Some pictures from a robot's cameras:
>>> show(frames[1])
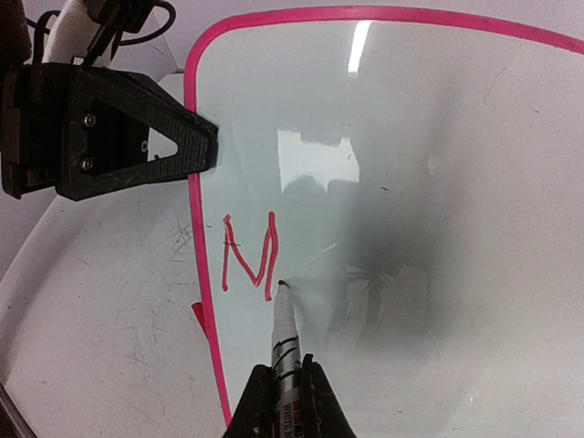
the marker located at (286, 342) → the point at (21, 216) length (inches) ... 23.6
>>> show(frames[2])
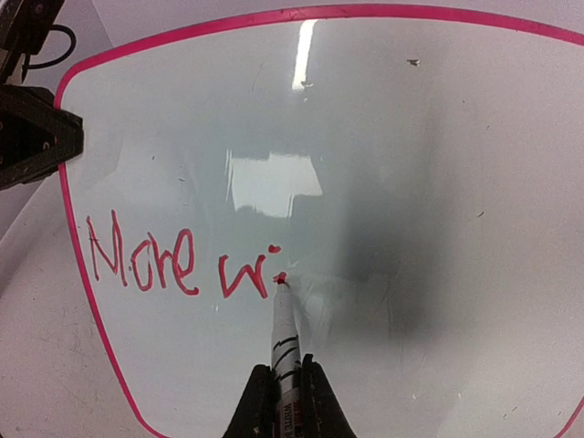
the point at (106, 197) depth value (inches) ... 6.0
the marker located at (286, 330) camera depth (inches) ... 4.3
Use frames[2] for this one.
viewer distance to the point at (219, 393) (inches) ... 6.8
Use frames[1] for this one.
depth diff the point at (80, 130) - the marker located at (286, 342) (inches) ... 0.8
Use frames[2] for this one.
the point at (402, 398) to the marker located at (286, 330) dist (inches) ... 3.8
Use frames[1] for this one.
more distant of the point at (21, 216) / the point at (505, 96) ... point at (21, 216)
